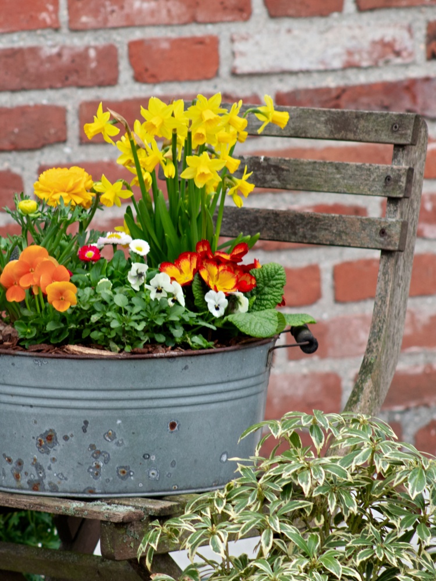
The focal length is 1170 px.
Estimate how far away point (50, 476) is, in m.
1.13
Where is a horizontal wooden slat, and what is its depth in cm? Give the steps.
Location: (315, 228)
Edge pixels: (222, 221), (406, 236)
Apparent size = sqrt((406 - 222)**2 + (236 - 221)**2) = 185 px
Actual size ~ 21.6 cm
Depth = focal length * actual size / apparent size = 1170 * 21.6 / 185 = 136.6 cm
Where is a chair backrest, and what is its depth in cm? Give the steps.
Location: (347, 226)
Edge pixels: (324, 110), (379, 407)
Apparent size = sqrt((379 - 324)**2 + (407 - 110)**2) = 302 px
Actual size ~ 35.2 cm
Depth = focal length * actual size / apparent size = 1170 * 35.2 / 302 = 136.4 cm
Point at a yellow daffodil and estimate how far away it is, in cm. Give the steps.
Location: (202, 169)
Edge pixels: (181, 172), (225, 164)
Apparent size = sqrt((225 - 181)**2 + (172 - 164)**2) = 45 px
Actual size ~ 4.5 cm
Depth = focal length * actual size / apparent size = 1170 * 4.5 / 45 = 117.0 cm
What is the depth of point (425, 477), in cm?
112.3
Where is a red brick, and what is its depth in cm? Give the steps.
Location: (174, 58)
Edge pixels: (129, 60), (218, 56)
Apparent size = sqrt((218 - 129)**2 + (60 - 56)**2) = 89 px
Actual size ~ 12.0 cm
Depth = focal length * actual size / apparent size = 1170 * 12.0 / 89 = 157.8 cm
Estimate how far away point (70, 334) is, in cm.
115.8
